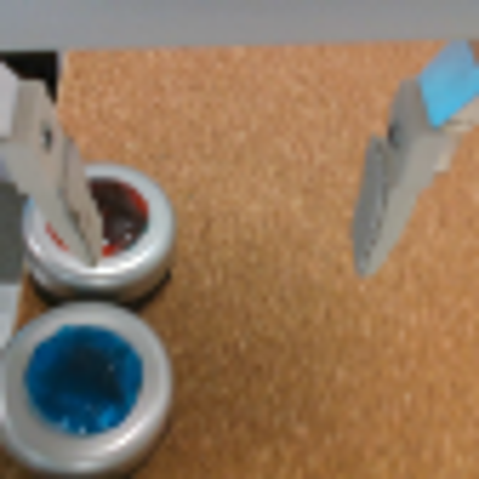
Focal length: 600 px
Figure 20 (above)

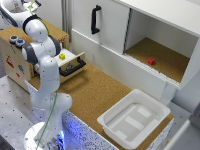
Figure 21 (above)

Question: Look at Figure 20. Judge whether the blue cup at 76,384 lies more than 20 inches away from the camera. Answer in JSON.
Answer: {"answer": false}

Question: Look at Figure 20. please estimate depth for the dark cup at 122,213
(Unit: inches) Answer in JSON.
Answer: {"answer_in": 10.4}

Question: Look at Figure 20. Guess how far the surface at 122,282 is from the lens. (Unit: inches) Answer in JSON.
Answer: {"answer_in": 10.1}

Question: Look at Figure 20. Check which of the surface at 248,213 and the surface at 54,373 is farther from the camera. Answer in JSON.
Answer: {"answer": "surface at 248,213"}

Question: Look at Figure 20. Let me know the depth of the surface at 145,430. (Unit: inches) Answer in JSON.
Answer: {"answer_in": 9.0}

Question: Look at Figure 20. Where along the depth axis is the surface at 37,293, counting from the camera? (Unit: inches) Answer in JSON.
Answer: {"answer_in": 10.8}

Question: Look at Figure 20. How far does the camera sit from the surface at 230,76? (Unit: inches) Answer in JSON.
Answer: {"answer_in": 14.5}

